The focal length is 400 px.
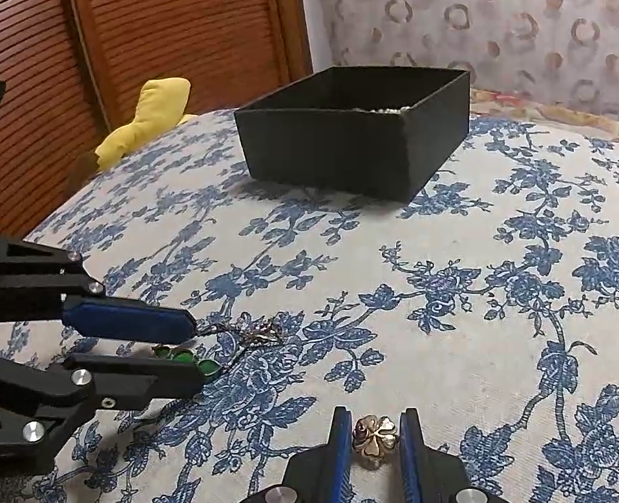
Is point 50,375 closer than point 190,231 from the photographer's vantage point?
Yes

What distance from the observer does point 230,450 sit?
0.425ft

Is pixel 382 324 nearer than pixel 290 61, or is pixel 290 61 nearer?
pixel 382 324

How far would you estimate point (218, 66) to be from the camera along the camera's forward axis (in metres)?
1.14

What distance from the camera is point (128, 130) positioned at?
0.68 m

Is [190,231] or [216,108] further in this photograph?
[216,108]

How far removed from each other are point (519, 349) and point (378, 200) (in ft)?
0.43

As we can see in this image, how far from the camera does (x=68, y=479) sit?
131 millimetres

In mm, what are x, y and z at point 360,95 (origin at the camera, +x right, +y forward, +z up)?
(41, 338, 141)

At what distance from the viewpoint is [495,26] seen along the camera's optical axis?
163.9cm

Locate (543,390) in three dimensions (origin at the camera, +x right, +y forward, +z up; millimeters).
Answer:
(83, 118, -48)

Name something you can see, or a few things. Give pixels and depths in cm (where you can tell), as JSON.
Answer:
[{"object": "gold flower-shaped brooch", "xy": [375, 434], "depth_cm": 11.7}, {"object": "slatted wooden door", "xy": [53, 17]}, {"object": "yellow cloth", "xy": [144, 121], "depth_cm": 69.5}]

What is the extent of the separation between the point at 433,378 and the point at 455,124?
0.20 meters

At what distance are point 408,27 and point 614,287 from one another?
2.19 meters

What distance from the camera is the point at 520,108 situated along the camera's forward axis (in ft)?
3.74

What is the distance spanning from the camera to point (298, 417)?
0.14 meters

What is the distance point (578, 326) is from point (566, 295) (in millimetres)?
19

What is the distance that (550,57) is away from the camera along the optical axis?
5.107 feet
